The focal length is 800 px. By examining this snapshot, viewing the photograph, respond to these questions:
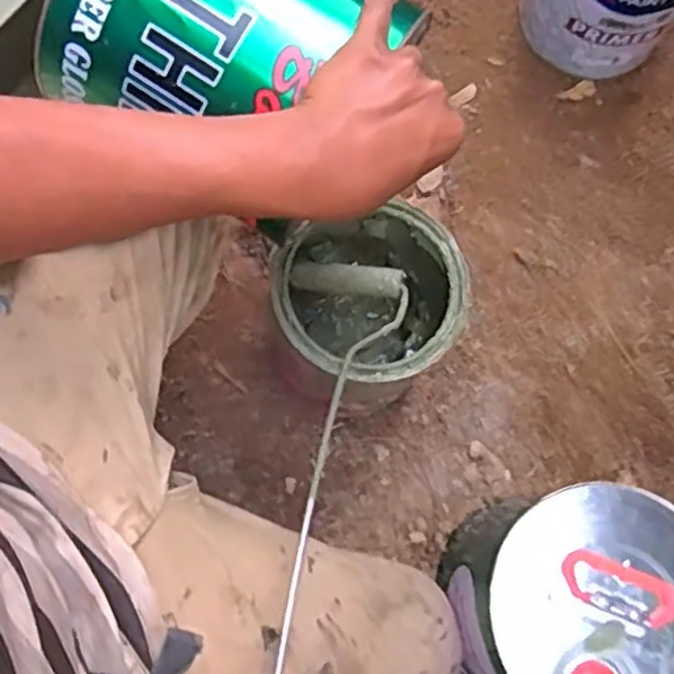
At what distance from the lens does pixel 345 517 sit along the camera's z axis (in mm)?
817

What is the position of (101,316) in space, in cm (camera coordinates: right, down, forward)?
(-15.8, -1.4, 52.8)

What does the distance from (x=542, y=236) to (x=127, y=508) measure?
22.72 inches

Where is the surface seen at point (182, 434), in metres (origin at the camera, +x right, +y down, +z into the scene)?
(-0.157, 0.099, 0.813)

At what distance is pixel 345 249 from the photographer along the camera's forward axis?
77.0cm

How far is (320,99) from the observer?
0.430 m

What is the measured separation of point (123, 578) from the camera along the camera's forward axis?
1.586 ft

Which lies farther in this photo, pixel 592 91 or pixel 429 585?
pixel 592 91

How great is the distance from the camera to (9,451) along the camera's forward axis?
461 millimetres

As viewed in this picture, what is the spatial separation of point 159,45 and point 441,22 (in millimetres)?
579

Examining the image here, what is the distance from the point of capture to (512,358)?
87.3cm

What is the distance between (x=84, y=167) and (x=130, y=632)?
276 mm

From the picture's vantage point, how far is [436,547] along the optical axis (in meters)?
0.811

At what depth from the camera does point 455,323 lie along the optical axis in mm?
677

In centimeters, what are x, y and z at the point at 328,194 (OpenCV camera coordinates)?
(-0.5, -7.4, 41.4)

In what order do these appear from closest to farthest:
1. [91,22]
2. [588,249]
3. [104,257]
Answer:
[91,22] < [104,257] < [588,249]

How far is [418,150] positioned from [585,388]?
508mm

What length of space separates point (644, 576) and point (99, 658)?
40.7 centimetres

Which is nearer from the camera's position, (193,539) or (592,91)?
(193,539)

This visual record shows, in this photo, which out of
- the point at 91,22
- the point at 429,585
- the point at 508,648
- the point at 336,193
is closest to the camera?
the point at 336,193

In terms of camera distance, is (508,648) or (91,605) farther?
(508,648)

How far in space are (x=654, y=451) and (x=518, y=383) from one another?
152 millimetres

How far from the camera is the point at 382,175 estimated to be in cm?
42.7
